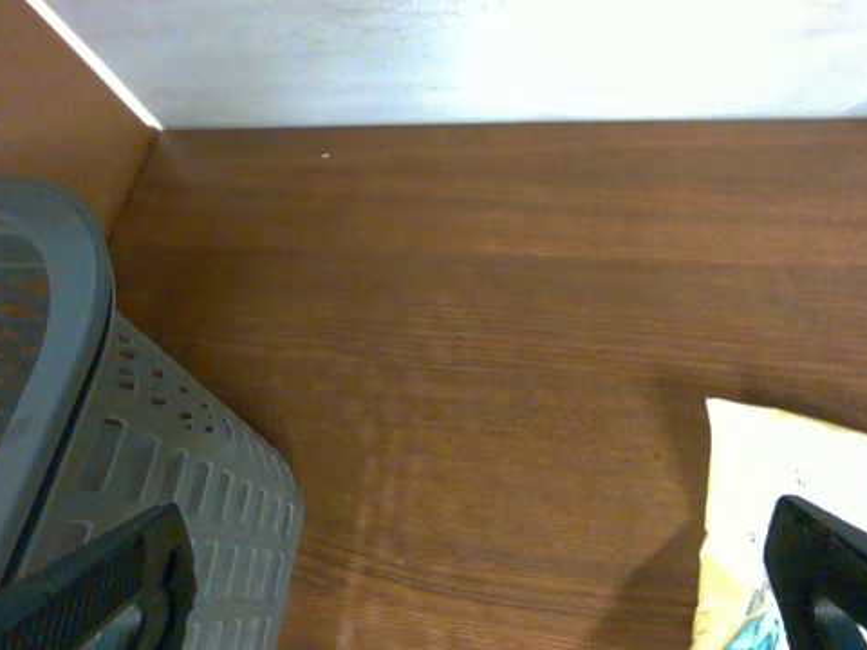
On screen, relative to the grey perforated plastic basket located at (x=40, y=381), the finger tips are lower.
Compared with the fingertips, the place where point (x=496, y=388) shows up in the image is higher.
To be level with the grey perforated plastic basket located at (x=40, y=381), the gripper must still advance 7 cm.
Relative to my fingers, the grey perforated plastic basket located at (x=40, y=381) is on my left.
